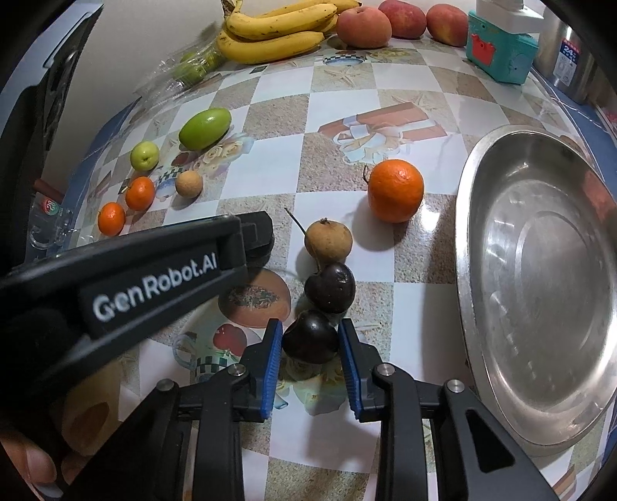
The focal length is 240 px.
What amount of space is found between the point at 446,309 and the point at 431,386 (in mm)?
63

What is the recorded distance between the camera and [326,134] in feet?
0.56

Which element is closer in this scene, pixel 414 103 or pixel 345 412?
pixel 345 412

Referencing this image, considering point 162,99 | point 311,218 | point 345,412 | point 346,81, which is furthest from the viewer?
point 162,99

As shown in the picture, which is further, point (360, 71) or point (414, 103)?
point (360, 71)

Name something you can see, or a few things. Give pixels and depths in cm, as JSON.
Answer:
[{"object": "longan", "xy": [329, 239], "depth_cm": 12.3}]

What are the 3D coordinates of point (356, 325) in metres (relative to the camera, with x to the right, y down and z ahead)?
(0.028, 0.035, 0.129)

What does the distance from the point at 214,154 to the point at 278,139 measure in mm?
67

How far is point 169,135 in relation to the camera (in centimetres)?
23.7

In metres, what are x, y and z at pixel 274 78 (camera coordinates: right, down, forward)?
(-0.039, -0.218, 0.211)

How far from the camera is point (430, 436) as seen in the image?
98 millimetres

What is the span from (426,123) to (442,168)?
0.160ft

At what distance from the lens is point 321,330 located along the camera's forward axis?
4.36 inches

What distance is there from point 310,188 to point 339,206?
2.7 cm

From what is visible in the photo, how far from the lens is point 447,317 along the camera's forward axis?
117 millimetres

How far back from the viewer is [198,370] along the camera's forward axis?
14.4 cm

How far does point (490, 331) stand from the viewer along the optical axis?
0.344 feet

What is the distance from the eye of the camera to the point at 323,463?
109 millimetres
